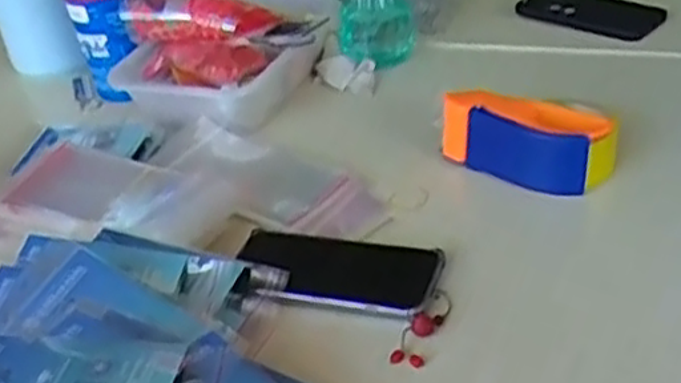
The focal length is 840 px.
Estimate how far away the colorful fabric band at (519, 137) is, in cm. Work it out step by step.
Edges: (441, 130), (615, 159)
Physical size ≈ 15.3 cm
Size in pixels = √((615 − 441)² + (159 − 130)²) = 176 px
Distance = focal length × physical size ÷ size in pixels = 840 × 15.3 ÷ 176 = 73.0 cm
